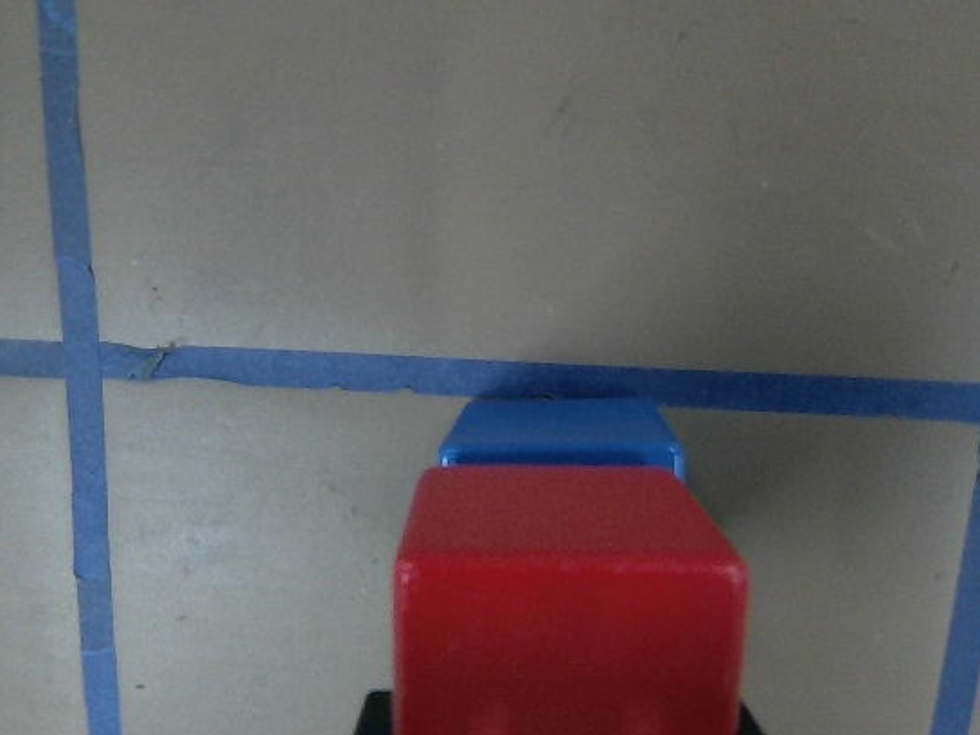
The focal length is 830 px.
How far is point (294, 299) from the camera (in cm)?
21.4
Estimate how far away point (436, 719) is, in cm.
11.9
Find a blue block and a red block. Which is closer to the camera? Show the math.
Blue block: pixel (583, 430), depth ≈ 17.8 cm
Red block: pixel (572, 597), depth ≈ 11.5 cm
Compare the depths: 11.5 < 17.8
Answer: red block
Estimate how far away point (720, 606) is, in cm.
11.5
